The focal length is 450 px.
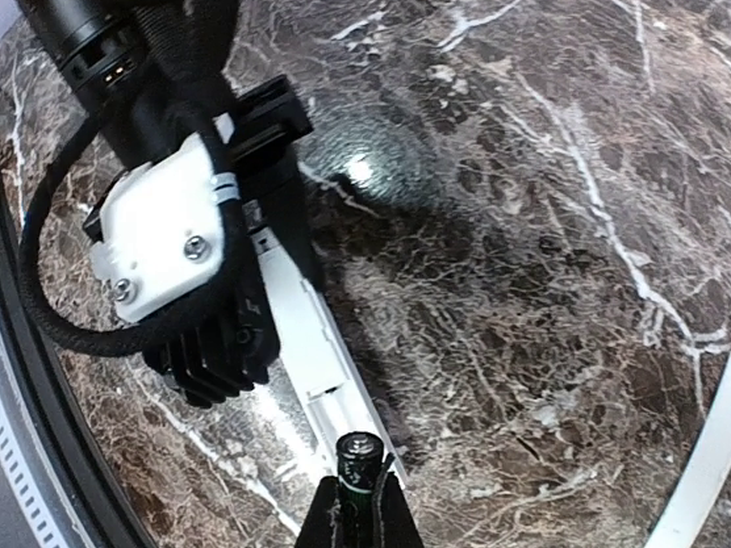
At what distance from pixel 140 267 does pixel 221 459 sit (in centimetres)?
16.6

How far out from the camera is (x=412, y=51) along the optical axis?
25.8 centimetres

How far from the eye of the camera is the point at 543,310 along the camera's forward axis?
217 millimetres

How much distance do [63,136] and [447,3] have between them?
0.33m

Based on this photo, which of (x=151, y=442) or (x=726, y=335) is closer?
(x=726, y=335)

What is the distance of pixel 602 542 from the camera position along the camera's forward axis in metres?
0.19

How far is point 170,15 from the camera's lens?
13.0 cm

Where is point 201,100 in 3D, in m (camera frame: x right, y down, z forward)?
(-0.060, -0.064, 0.150)

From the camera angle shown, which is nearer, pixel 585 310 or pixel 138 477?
pixel 585 310

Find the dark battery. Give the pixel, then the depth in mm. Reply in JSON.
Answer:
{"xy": [356, 459], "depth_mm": 85}

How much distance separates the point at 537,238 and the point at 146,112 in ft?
0.63

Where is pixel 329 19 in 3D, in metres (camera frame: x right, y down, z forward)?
(-0.024, -0.175, 0.275)

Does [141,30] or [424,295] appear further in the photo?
[424,295]

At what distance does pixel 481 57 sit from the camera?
248 millimetres

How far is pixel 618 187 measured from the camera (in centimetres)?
21.9

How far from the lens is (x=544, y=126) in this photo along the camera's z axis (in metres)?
0.23

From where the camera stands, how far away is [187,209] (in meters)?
0.12

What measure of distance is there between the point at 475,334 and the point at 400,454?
0.238 ft
